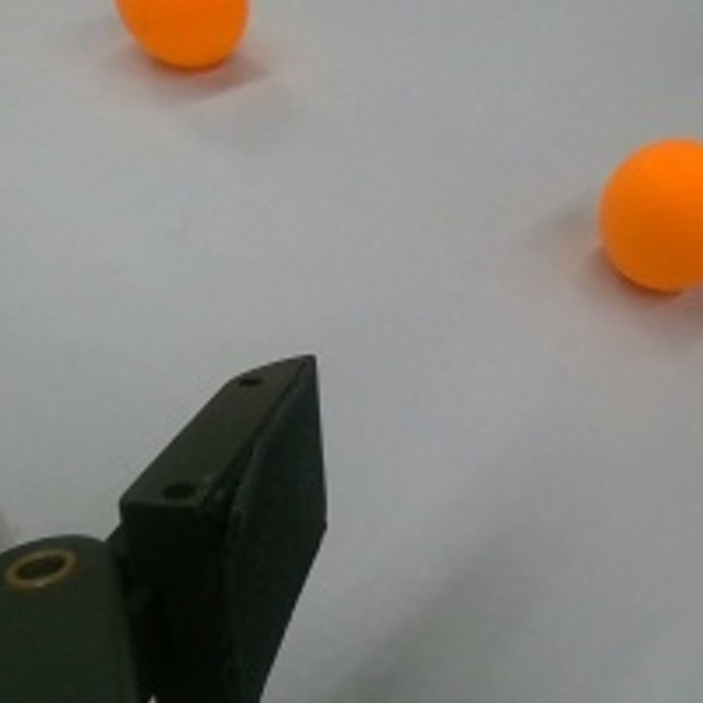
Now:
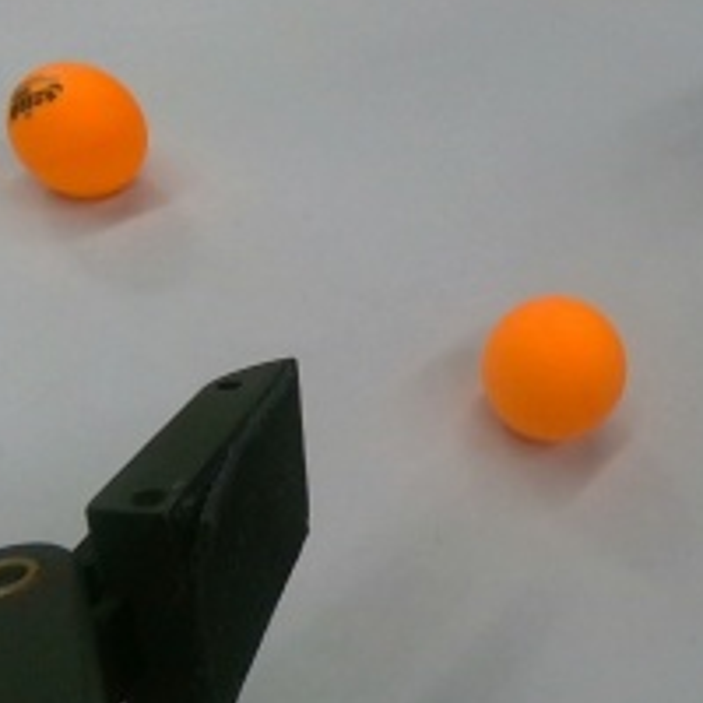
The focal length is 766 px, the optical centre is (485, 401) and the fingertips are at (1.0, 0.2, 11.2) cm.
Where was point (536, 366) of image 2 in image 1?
[656, 215]
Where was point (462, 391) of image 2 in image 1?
[577, 245]
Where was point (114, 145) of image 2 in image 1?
[215, 11]
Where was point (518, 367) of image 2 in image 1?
[637, 216]
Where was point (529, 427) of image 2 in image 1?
[648, 277]
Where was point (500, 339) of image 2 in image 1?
[620, 186]
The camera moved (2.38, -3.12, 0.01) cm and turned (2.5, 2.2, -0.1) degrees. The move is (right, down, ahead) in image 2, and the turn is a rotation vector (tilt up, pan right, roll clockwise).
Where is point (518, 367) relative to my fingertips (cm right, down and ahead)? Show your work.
In image 1: (637, 216)
Lens distortion: small
Without the rotation = (637, 216) rotated by (-2.5, -2.2, 0.1) degrees = (606, 252)
Disparity in y = 252 − 367 = -115 px
Pixels from centre = 252 − 401 = -149 px
Depth = (focal length × move down − pixels from centre × move ahead) / disparity = (766 × (-3.12) − (-149) × 0.01) / (-115) = (-2389.92 − (-1.49)) / (-115) = -2388.43 / (-115) = 20.8 cm
Right of the camera = (x − centre x) × depth / focal length = (518 − 485) × 20.8 / 766 = 0.9 cm
Down from the camera = (y − centre y) × depth / focal length = (367 − 401) × 20.8 / 766 = -0.9 cm
Offset = (right, down, depth) − fingertips = (0.9, -0.9, 20.8) − (1.0, 0.2, 11.2) = (-0.1, -1.1, 9.6) cm
Between the fingers? no
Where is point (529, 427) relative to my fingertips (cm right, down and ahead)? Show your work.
In image 1: (648, 277)
Lens distortion: small
Without the rotation = (648, 277) rotated by (-2.5, -2.2, 0.1) degrees = (617, 312)
Disparity in y = 312 − 427 = -115 px
Pixels from centre = 312 − 401 = -89 px
Depth = (focal length × move down − pixels from centre × move ahead) / disparity = (766 × (-3.12) − (-89) × 0.01) / (-115) = (-2389.92 − (-0.89)) / (-115) = -2389.03 / (-115) = 20.8 cm
Right of the camera = (x − centre x) × depth / focal length = (529 − 485) × 20.8 / 766 = 1.2 cm
Down from the camera = (y − centre y) × depth / focal length = (427 − 401) × 20.8 / 766 = 0.7 cm
Offset = (right, down, depth) − fingertips = (1.2, 0.7, 20.8) − (1.0, 0.2, 11.2) = (0.2, 0.5, 9.6) cm
Between the fingers? no
